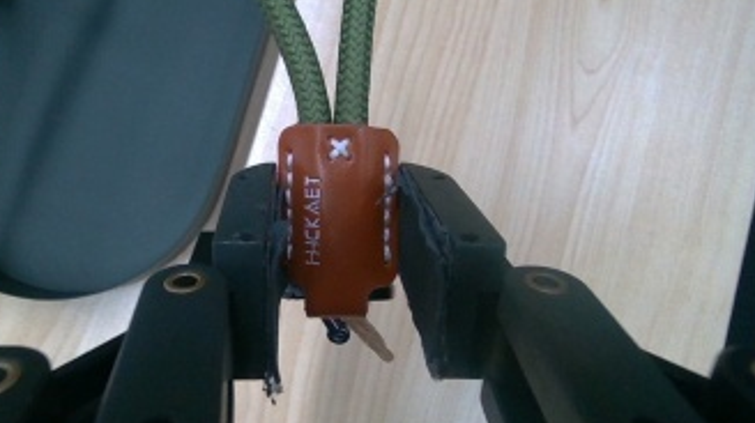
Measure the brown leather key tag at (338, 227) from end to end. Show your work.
Real span: about 3.7 cm
Endpoints: (338, 125), (338, 316)
Apparent span = 316 - 125 = 191 px
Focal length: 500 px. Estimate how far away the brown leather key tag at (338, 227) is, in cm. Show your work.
Depth = focal length * real span / apparent span = 500 * 3.7 / 191 = 9.7 cm
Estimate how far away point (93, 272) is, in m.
0.248
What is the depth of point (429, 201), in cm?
8.8
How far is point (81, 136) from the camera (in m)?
0.254
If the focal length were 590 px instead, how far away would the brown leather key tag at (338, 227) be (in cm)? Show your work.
Depth = focal length * real span / apparent span = 590 * 3.7 / 191 = 11.4 cm
